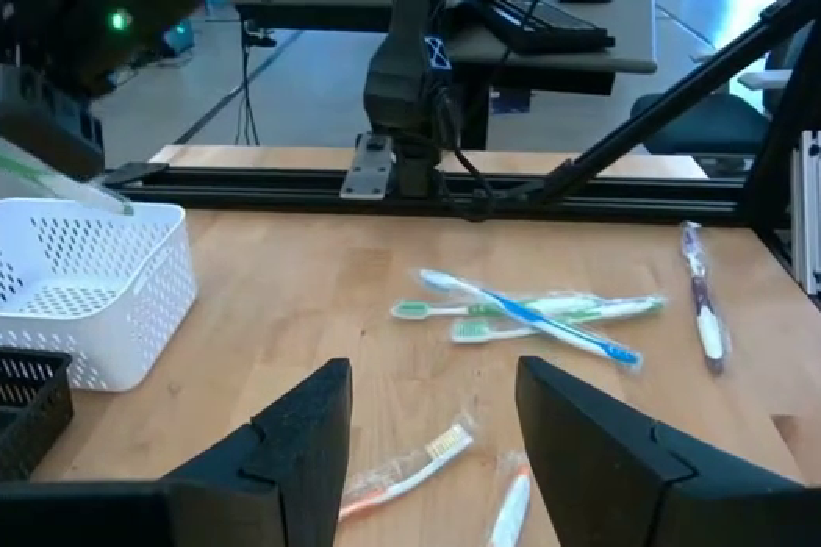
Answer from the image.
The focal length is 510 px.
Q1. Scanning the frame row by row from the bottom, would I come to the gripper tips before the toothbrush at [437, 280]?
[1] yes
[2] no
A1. 1

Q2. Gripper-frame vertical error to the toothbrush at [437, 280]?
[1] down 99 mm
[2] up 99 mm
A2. 1

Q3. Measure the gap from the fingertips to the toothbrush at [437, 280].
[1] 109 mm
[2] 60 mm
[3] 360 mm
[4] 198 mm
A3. 3

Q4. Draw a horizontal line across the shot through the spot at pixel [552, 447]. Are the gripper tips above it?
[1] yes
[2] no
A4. 1

